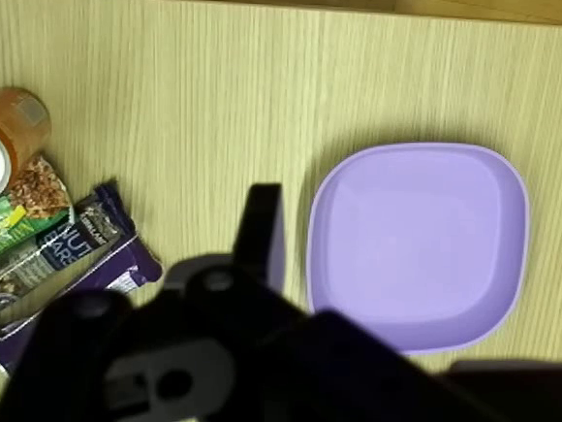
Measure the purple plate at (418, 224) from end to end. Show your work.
True size ≈ 18.7 cm
Opposite edges: (307, 247), (526, 247)
Size in the image = 526 − 307 = 219 px
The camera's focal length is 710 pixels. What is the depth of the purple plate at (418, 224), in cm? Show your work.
Depth = focal length × true size / size in the image = 710 × 18.7 / 219 = 60.6 cm
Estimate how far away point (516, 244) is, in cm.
60.7
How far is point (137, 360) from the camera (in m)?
0.109
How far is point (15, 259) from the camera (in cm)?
53.5
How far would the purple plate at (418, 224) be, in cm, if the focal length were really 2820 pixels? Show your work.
Depth = focal length × true size / size in the image = 2820 × 18.7 / 219 = 240.8 cm
